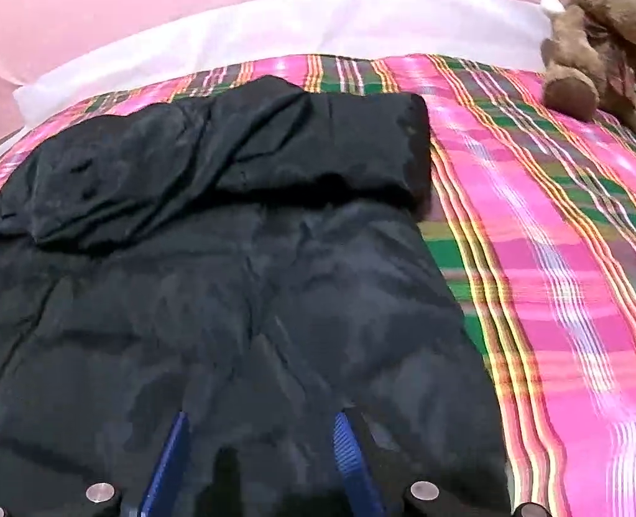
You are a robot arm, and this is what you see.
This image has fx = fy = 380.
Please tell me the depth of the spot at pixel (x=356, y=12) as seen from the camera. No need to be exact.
715 millimetres
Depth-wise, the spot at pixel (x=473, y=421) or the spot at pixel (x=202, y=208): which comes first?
The spot at pixel (x=473, y=421)
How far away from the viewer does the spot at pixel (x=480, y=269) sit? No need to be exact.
257 millimetres
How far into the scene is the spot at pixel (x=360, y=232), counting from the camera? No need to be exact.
242 millimetres
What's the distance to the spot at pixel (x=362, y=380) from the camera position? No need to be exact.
153 millimetres
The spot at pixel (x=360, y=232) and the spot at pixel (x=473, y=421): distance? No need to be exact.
140 millimetres
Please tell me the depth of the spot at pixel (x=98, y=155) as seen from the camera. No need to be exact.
272 millimetres
